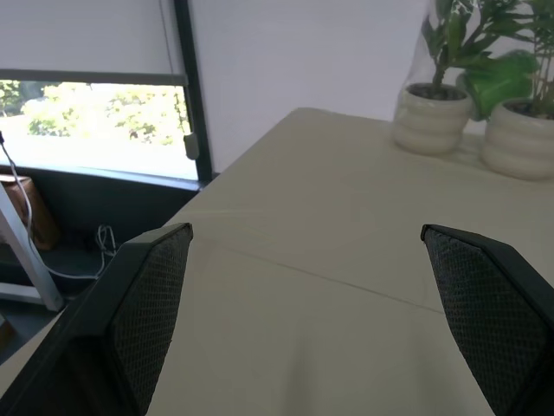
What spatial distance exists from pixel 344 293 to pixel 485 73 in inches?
14.14

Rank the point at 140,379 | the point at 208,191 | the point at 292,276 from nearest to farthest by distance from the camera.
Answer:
1. the point at 140,379
2. the point at 292,276
3. the point at 208,191

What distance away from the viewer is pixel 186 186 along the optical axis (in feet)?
3.47

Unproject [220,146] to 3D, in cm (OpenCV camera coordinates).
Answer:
(-16.6, -18.6, 100.1)

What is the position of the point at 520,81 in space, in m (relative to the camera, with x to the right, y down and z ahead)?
(0.300, -0.160, 0.417)

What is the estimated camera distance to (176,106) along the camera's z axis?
0.98m

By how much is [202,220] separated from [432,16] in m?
0.39

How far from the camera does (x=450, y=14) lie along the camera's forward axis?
428mm

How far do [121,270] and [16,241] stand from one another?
124.7 cm

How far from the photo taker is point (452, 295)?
8.7 cm

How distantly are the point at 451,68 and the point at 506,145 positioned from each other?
12.3 centimetres

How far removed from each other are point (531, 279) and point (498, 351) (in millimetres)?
16

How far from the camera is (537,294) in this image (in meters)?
0.06

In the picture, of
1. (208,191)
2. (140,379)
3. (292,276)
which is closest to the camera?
(140,379)

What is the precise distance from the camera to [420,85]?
1.558ft

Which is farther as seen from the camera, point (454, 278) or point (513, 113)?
point (513, 113)

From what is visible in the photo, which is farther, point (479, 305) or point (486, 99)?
point (486, 99)

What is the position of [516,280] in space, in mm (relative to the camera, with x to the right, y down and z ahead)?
(46, 13, 65)

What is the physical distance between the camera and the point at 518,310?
0.06 metres

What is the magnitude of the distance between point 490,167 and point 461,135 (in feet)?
0.19

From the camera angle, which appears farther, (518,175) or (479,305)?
(518,175)

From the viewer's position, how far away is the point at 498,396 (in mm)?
68

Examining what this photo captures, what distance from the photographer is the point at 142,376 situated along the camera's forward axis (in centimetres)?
6.7
